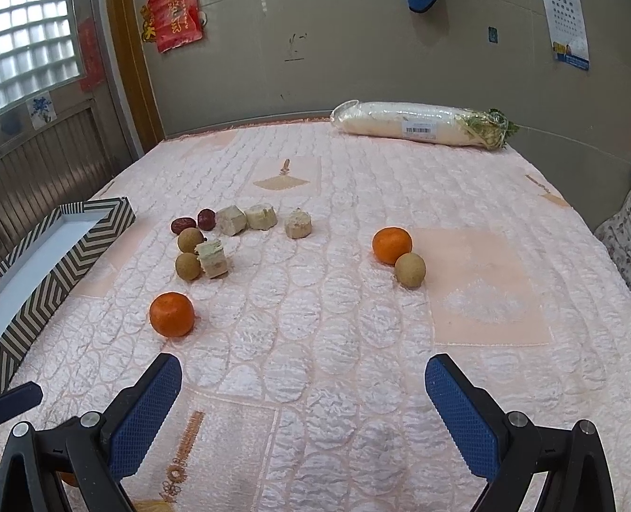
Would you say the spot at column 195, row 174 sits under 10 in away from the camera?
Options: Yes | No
No
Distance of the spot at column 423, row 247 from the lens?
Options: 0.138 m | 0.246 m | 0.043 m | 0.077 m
0.246 m
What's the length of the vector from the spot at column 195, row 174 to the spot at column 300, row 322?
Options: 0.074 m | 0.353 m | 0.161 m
0.353 m
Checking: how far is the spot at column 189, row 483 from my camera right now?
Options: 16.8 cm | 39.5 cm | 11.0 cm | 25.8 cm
11.0 cm
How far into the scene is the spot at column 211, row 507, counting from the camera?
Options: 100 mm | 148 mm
100 mm
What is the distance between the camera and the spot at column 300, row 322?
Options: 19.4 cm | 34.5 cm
19.4 cm
